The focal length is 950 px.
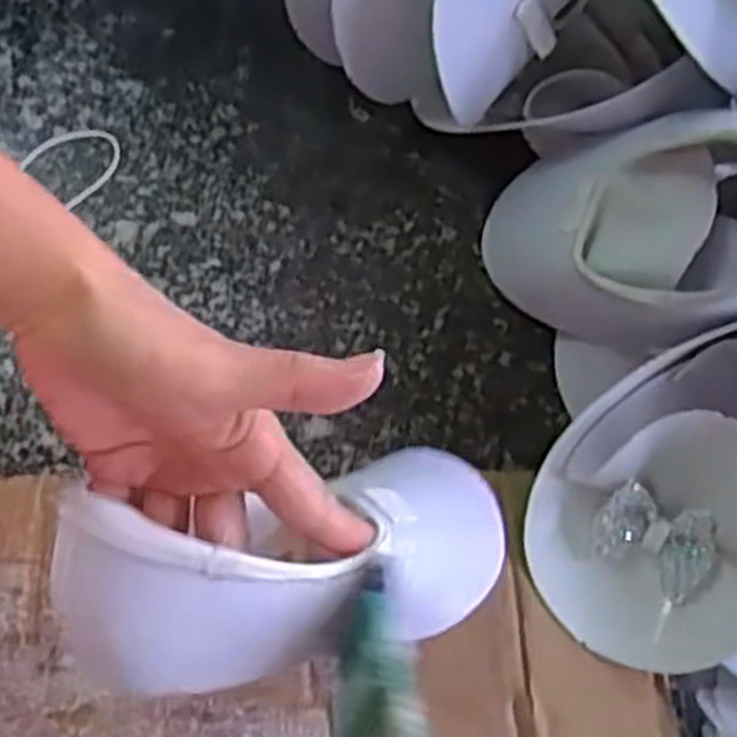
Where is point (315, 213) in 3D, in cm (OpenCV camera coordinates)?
(-2.7, -7.8, 48.2)

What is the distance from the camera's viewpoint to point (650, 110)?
0.459 m

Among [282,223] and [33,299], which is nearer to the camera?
[33,299]

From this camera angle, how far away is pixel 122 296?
28.1cm

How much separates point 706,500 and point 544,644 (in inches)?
3.54

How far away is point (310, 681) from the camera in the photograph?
1.262 feet

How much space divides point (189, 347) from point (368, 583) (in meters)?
0.098

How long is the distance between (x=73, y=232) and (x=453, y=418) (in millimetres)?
219

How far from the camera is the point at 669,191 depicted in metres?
0.429

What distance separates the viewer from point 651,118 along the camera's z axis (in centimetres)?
46.0

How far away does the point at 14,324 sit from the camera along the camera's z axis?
29.1cm

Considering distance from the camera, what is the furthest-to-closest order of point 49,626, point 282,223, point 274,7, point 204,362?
point 274,7 → point 282,223 → point 49,626 → point 204,362

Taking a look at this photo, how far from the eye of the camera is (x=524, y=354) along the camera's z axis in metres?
0.463

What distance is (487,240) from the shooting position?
48.2 cm

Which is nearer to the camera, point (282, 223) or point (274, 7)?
point (282, 223)

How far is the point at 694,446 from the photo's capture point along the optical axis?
0.394m

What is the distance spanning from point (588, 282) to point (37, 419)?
10.00 inches

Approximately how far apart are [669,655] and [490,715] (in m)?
0.078

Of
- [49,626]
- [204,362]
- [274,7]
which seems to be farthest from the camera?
[274,7]

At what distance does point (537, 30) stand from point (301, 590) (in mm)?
290

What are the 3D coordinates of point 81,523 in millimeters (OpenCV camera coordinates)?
(-91, 49, 293)

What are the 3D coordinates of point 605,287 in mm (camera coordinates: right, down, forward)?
(102, -35, 418)

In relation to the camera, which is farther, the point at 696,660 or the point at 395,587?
the point at 696,660
